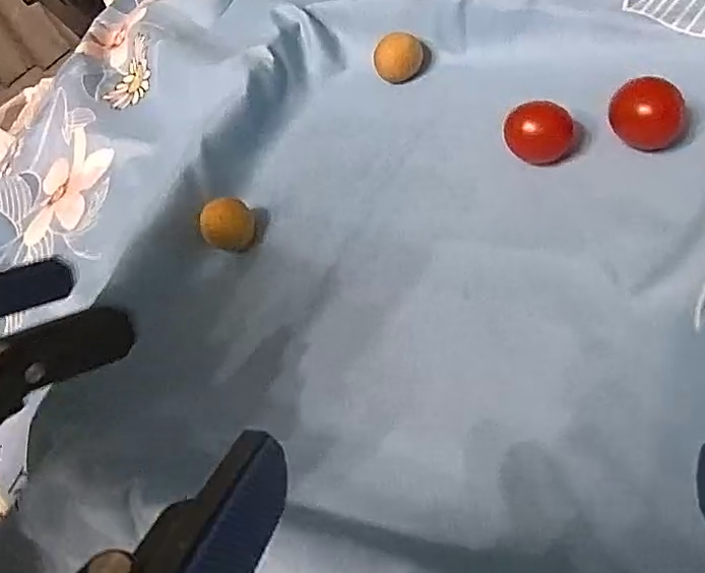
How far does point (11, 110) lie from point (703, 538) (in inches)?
36.34

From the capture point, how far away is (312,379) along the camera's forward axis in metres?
0.235

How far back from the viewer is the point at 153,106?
0.419 metres

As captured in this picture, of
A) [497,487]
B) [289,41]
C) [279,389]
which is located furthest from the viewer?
[289,41]

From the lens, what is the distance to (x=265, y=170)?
1.059ft

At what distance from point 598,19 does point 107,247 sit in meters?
0.292

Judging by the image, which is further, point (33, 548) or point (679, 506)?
point (33, 548)

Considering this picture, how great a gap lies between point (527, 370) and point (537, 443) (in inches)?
1.06

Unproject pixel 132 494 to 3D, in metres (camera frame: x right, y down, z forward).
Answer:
(-0.083, 0.073, 0.208)

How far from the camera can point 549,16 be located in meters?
0.277

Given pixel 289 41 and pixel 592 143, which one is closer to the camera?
pixel 592 143

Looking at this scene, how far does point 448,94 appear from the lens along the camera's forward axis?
300 millimetres

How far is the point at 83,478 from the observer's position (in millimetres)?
209

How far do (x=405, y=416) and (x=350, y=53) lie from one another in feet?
0.741

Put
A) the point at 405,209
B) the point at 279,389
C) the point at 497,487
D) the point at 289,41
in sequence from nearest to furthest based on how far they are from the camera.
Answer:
the point at 497,487, the point at 279,389, the point at 405,209, the point at 289,41

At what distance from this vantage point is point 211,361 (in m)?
0.262

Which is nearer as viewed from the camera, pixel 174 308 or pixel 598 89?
pixel 598 89

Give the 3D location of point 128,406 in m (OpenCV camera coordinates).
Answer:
(-0.103, 0.053, 0.265)

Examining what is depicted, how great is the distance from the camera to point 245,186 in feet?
1.047

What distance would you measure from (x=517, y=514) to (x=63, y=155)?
0.410m

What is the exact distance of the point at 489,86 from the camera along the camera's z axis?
29.1 centimetres

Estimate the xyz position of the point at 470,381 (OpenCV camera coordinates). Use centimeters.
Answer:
(3.9, 3.2, 20.6)

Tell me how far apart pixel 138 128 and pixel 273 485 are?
1.180 ft
